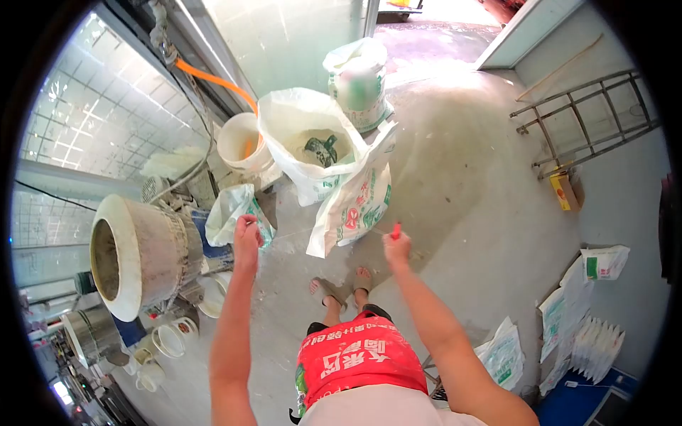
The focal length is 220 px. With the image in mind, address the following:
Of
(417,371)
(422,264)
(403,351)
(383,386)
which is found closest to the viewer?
(383,386)

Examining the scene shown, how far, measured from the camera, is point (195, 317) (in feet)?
4.40

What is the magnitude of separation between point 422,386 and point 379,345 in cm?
18.8

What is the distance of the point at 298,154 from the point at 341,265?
0.74m

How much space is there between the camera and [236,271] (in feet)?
1.25

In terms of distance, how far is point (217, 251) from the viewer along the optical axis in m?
1.06

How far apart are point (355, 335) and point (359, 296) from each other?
0.59 meters

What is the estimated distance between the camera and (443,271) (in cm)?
132.3

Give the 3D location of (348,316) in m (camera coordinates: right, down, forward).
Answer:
(0.024, 0.572, 1.353)

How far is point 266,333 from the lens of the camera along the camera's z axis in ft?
4.56

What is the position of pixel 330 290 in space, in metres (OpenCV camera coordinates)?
(-0.089, 0.392, 1.354)

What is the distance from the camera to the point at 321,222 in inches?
23.39

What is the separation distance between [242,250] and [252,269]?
0.04 metres

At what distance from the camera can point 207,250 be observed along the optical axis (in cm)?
100.4

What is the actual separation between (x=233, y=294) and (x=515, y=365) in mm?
2608

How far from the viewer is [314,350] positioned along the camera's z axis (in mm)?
620

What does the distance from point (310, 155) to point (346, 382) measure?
3.103ft

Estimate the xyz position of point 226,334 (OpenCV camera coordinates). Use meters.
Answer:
(-0.211, 0.189, 0.316)

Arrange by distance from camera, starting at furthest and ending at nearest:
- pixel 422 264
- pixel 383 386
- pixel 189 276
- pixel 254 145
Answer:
pixel 422 264 > pixel 254 145 > pixel 189 276 > pixel 383 386

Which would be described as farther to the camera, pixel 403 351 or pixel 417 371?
pixel 403 351

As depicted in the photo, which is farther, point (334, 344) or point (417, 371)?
point (334, 344)

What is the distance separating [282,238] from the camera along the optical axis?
1.36 metres
